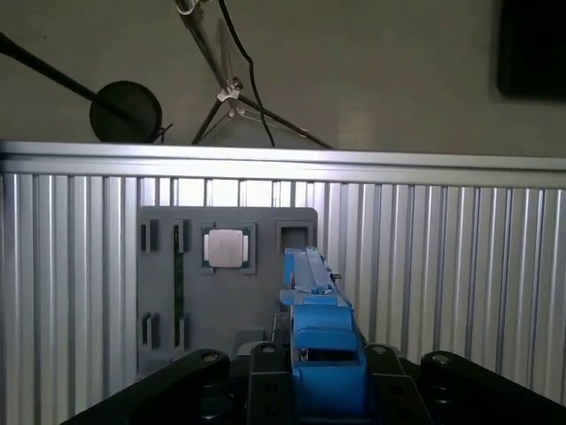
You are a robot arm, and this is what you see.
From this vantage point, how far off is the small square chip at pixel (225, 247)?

0.388 m

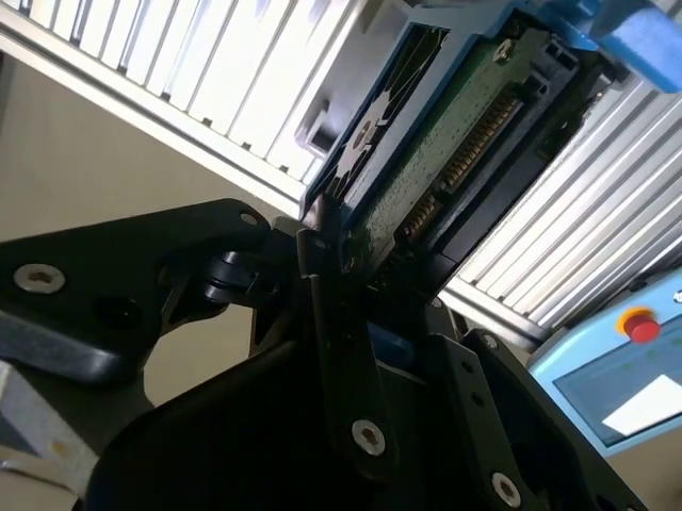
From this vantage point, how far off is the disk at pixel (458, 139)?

0.103 m

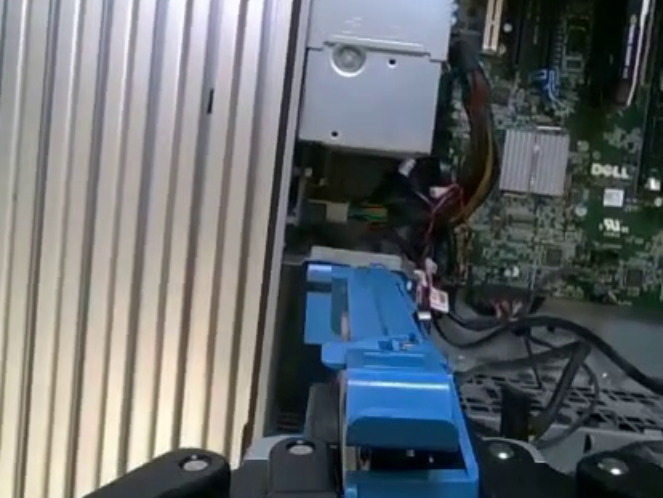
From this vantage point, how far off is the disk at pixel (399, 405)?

0.114 m

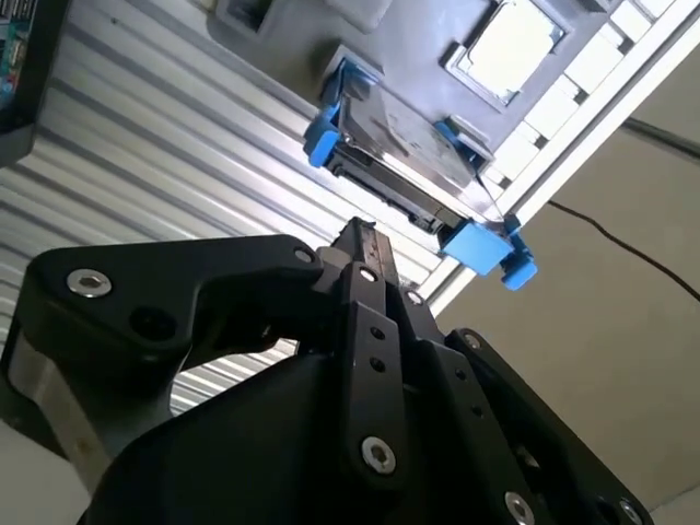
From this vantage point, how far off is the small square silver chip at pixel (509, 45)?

0.276 m

